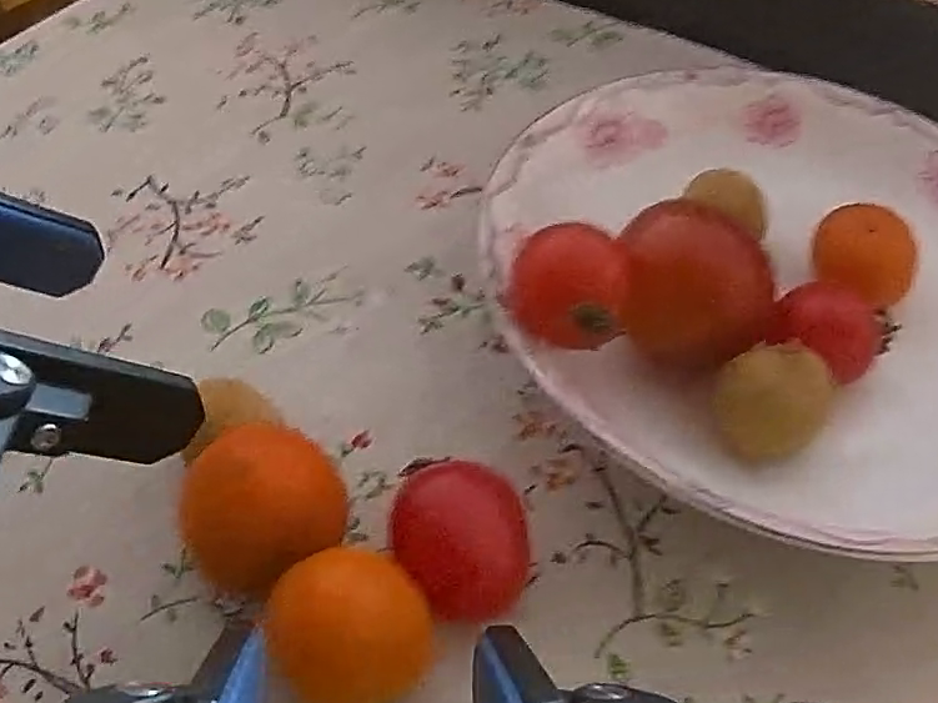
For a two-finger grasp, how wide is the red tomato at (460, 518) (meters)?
My estimate is 0.029 meters.

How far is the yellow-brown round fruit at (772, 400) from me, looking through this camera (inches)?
About 7.8 inches.

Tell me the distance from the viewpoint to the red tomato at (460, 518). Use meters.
The red tomato at (460, 518) sits about 0.188 meters away.

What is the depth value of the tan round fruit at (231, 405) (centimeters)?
Close to 21.5 centimeters.

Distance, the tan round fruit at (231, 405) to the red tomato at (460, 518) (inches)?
Just about 2.4 inches.

